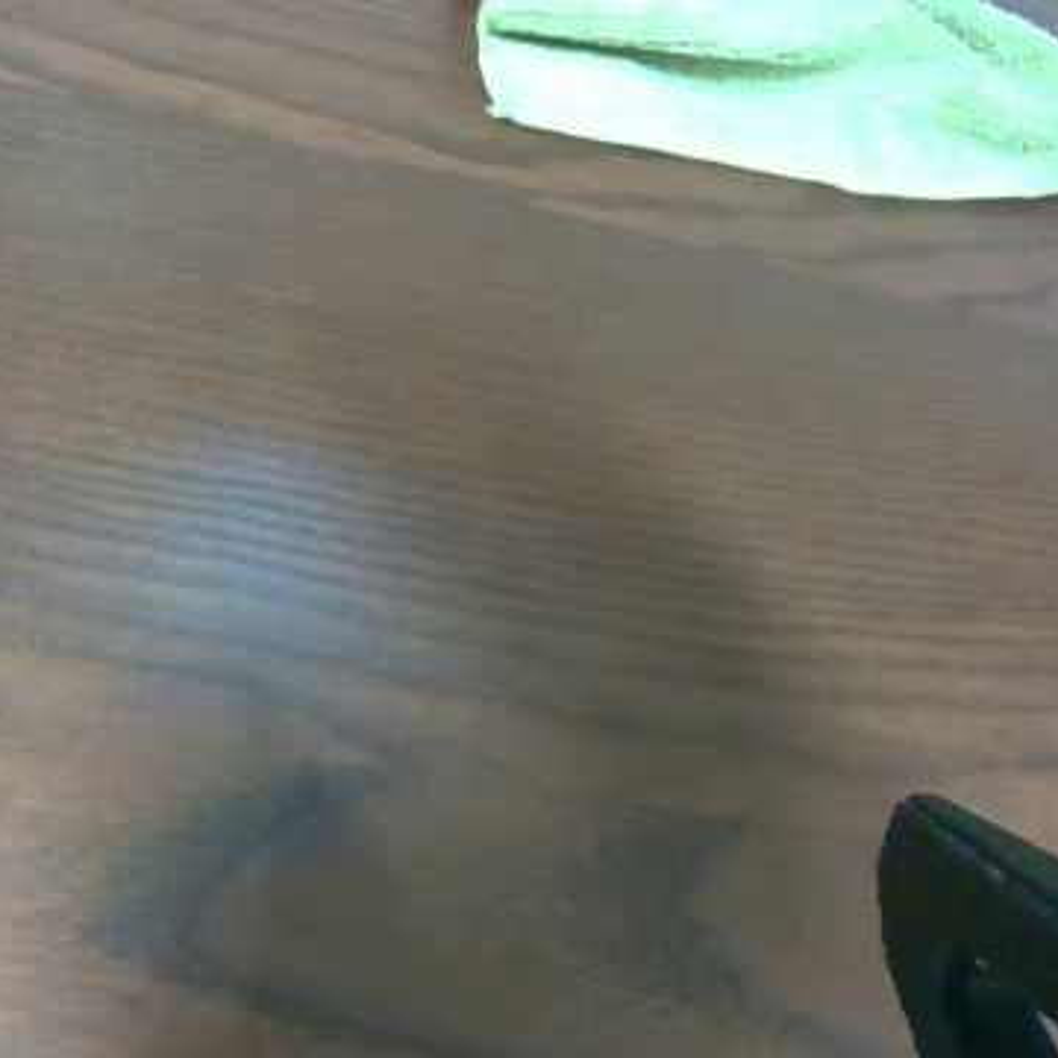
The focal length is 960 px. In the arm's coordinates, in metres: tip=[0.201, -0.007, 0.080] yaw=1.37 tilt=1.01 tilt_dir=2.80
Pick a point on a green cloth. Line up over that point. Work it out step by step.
Green cloth: pixel (877, 98)
Spot straight below the gripper: (294, 984)
Offset right in the image: about 0.188 m
Offset up in the image: about 0.290 m
Image right, in the arm's axes = (cos(yaw), sin(yaw)) = (cos(1.37), sin(1.37)) = (0.199, 0.980)
Image up, in the arm's axes = (-sin(yaw), cos(yaw)) = (-0.980, 0.199)
Move = offset right * image right + offset up * image up = 0.188 * (0.199, 0.980) + 0.290 * (-0.980, 0.199) = (-0.247, 0.242) m
Goal = tip + move = (0.201, -0.007) + (-0.247, 0.242) = (-0.046, 0.235) m
Distance to move = sqrt((-0.247)^2 + 0.242^2) = 0.346 m
Lined up already (within 0.02 m)? 0.346 >= 0.02, so no
